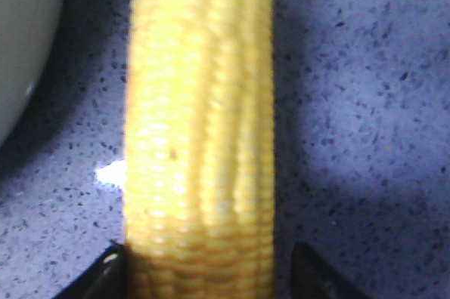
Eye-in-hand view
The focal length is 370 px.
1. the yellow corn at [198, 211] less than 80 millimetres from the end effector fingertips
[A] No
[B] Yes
[B] Yes
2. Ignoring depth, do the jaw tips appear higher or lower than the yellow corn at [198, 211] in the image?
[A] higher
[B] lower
[B] lower
